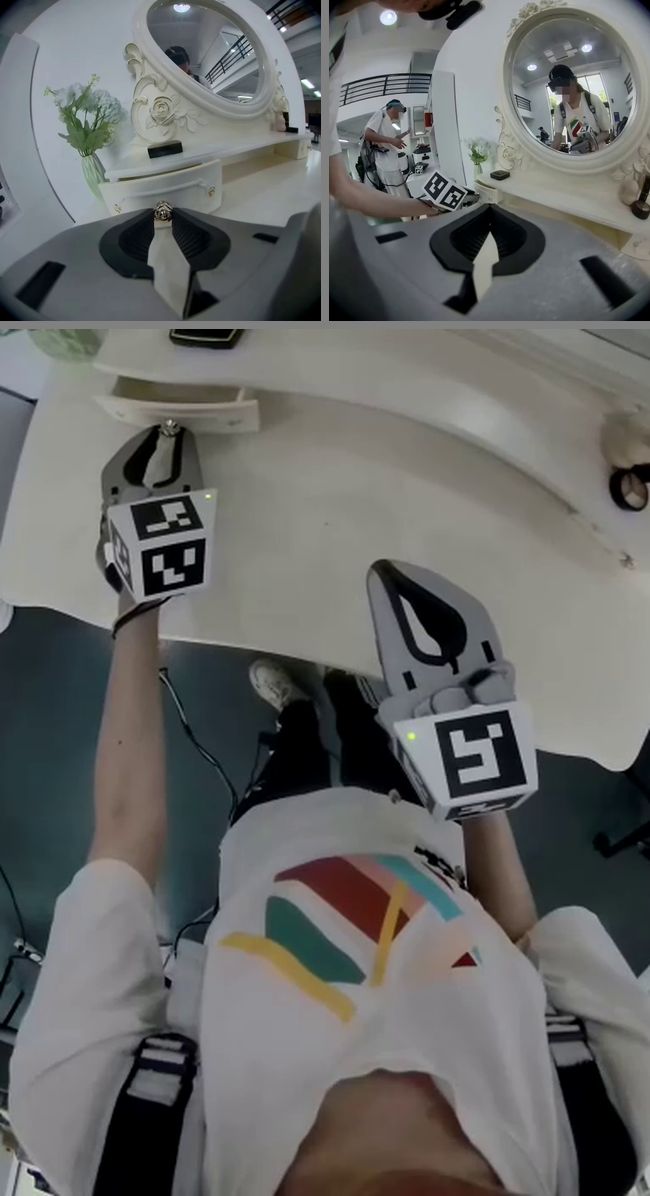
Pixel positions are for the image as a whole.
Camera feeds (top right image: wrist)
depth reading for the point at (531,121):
0.334 m.
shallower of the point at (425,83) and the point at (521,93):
The point at (521,93).
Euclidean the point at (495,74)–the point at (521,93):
0.187 m.
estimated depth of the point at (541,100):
0.291 m.
